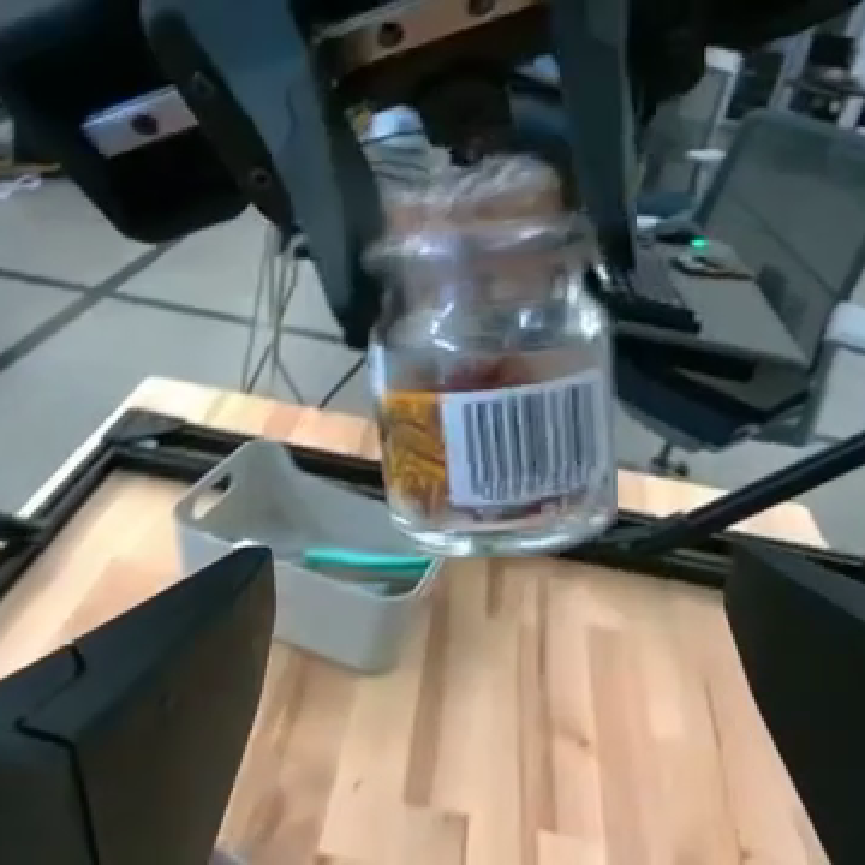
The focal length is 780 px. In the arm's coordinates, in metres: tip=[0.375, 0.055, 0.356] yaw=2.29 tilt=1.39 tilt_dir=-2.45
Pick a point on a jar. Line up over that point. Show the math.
Jar: pixel (491, 335)
Where the gripper would land: below the picture
Error right in the picture ≈ -0.006 m
Error up in the picture ≈ 0.022 m
Picture right, in the arm's axes = (cos(yaw), sin(yaw)) = (cos(2.29), sin(2.29)) = (-0.659, 0.752)
Picture up, in the arm's axes = (-sin(yaw), cos(yaw)) = (-0.752, -0.659)
Move = error right × picture right + error up × picture up = -0.006 × (-0.659, 0.752) + 0.022 × (-0.752, -0.659) = (-0.013, -0.019) m
New position = tip + move = (0.375, 0.055) + (-0.013, -0.019) = (0.362, 0.036) m
Distance to move = √((-0.013)² + (-0.019)²) = 0.023 m
Already lined up (within 0.02 m)? 0.023 ≥ 0.02, so no
